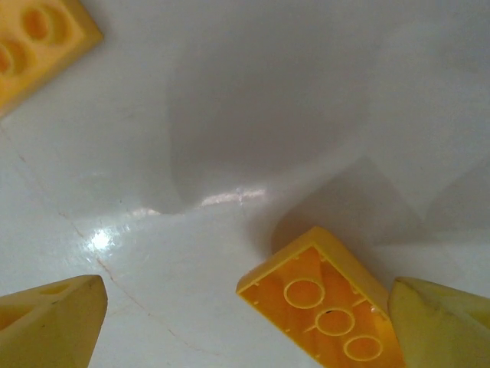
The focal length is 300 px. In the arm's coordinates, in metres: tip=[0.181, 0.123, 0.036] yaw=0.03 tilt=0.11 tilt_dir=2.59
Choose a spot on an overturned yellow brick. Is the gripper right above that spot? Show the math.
Overturned yellow brick: pixel (329, 310)
Spot straight below the gripper: (249, 282)
Gap right in the picture ≈ 0.026 m
Gap up in the picture ≈ -0.006 m
Picture right, in the arm's axes = (cos(yaw), sin(yaw)) = (cos(0.03), sin(0.03)) = (1.000, 0.030)
Picture up, in the arm's axes = (-sin(yaw), cos(yaw)) = (-0.030, 1.000)
Move = gap right · picture right + gap up · picture up = 0.026 · (1.000, 0.030) + (-0.006) · (-0.030, 1.000) = (0.026, -0.005) m
New position = tip + move = (0.181, 0.123) + (0.026, -0.005) = (0.207, 0.118) m
Distance to move = √(0.026² + (-0.005)²) = 0.026 m
Lined up (within 0.02 m)? 0.026 ≥ 0.02, so no
